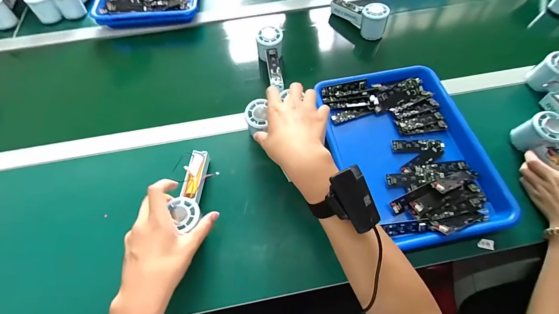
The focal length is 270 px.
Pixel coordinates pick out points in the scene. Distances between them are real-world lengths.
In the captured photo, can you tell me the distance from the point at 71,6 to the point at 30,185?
0.477 metres

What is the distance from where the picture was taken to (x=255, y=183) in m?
0.479

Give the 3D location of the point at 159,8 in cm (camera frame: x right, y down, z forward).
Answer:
(-29.5, -36.5, 66.6)

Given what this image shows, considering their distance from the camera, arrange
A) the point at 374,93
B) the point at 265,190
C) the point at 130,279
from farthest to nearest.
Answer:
the point at 374,93 > the point at 265,190 > the point at 130,279

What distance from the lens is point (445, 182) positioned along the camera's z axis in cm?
43.9

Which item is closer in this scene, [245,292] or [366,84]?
[245,292]

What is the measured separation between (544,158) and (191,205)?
22.77 inches

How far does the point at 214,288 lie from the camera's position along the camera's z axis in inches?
16.23

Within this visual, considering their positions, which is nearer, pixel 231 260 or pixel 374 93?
pixel 231 260

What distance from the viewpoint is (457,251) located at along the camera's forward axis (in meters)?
0.466

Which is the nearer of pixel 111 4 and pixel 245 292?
pixel 245 292

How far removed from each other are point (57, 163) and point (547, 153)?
0.867 metres

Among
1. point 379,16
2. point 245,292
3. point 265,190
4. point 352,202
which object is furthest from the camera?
point 379,16

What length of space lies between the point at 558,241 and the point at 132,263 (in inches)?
23.41

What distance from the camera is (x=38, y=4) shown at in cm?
66.1

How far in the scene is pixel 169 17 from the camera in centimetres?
66.9

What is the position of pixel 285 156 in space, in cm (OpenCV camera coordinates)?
(0.7, -0.1, 34.2)

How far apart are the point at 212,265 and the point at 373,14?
23.85 inches

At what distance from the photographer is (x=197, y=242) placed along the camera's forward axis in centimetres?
37.5

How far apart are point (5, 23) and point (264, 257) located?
888 mm

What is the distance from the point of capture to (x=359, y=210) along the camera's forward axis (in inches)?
11.43

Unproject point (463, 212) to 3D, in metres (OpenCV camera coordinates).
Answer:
(0.288, 0.087, 0.425)

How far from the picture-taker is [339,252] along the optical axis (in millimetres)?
349
